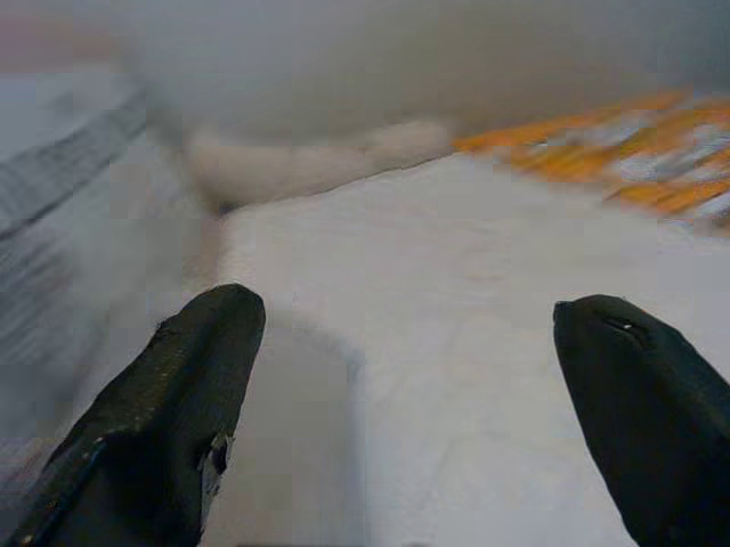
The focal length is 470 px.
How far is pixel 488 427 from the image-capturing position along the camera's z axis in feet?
1.41

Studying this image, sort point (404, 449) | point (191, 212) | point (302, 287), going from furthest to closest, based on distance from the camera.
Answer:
1. point (191, 212)
2. point (302, 287)
3. point (404, 449)

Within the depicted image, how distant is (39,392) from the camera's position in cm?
34.9

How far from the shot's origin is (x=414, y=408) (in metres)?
0.47

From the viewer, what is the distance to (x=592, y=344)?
0.09m

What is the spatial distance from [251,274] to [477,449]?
52.6cm

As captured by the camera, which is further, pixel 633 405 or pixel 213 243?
pixel 213 243

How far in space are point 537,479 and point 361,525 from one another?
149 mm

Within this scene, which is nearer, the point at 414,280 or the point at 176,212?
the point at 414,280

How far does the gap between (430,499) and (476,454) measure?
0.06 m

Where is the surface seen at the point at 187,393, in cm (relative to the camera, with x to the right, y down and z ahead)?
(-2.6, 1.7, 6.5)

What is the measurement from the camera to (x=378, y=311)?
2.086 feet

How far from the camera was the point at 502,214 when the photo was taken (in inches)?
32.99

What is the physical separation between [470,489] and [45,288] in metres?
0.41

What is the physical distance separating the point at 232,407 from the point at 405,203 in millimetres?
899

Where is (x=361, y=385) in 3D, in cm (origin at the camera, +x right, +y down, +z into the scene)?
(-0.9, 12.5, 51.3)

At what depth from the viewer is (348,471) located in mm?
413

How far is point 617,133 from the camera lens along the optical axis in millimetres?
1062

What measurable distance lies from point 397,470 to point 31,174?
47.1 centimetres

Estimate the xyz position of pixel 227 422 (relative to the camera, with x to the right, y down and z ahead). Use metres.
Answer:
(-0.024, 0.026, 0.080)

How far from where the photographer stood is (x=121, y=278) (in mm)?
540

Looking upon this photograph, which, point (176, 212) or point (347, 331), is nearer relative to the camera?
point (347, 331)

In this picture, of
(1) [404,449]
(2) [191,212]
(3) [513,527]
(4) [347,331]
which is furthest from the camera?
(2) [191,212]
